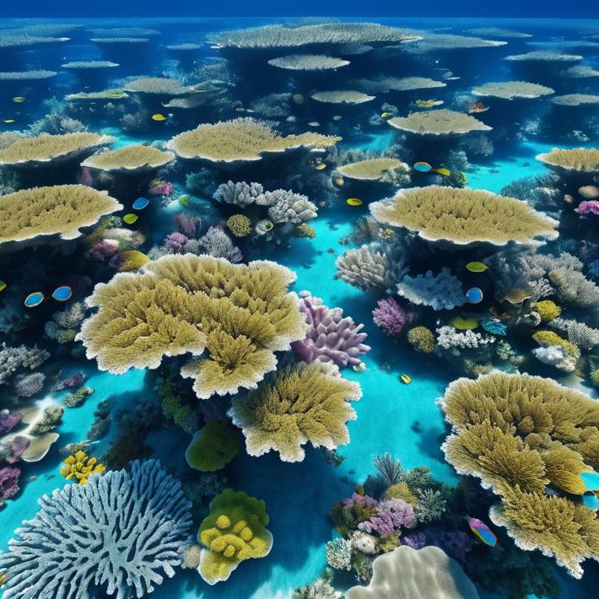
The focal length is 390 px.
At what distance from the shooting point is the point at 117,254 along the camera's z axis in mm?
7339

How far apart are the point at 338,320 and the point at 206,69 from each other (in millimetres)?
19837

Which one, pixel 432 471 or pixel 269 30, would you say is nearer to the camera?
pixel 432 471

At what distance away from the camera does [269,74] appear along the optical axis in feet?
51.2

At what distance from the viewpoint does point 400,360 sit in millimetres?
6706

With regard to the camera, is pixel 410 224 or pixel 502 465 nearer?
pixel 502 465

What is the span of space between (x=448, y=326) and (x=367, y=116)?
12.4m

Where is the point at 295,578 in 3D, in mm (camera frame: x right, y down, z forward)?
(-48, 3065, 4254)

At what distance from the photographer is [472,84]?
21.4 metres

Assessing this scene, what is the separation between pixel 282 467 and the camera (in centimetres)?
514

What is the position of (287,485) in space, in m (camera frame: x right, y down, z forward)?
(-0.17, 2.40, 4.99)

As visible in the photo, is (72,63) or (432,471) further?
(72,63)

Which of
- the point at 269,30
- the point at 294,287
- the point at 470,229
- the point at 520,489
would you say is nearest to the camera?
the point at 520,489

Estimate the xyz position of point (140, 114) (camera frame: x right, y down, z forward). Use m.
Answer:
(-6.28, -7.29, 15.08)

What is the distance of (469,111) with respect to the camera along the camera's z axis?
14.7 meters

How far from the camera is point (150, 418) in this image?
17.7ft

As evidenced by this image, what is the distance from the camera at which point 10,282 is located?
6.35 m

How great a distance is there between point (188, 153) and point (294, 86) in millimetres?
9097

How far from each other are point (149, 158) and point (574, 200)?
988 cm

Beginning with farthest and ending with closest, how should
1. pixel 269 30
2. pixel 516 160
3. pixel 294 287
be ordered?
pixel 269 30 > pixel 516 160 > pixel 294 287

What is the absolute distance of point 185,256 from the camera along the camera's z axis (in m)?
5.73

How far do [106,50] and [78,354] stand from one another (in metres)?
29.3

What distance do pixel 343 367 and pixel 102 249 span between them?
4987 mm
